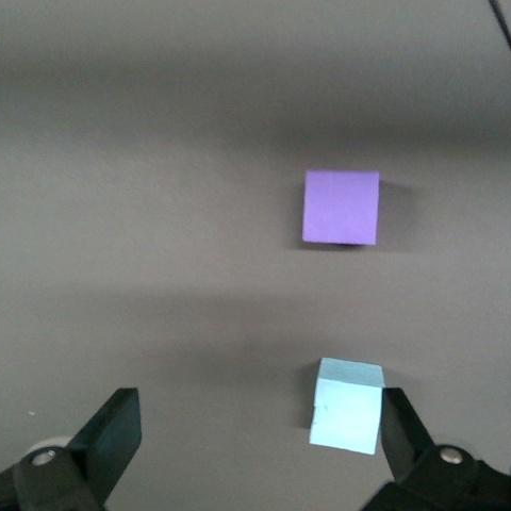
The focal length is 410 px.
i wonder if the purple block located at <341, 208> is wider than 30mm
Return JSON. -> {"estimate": true}
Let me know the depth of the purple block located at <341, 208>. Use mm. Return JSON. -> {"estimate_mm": 341}
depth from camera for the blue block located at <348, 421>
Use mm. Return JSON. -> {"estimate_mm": 358}
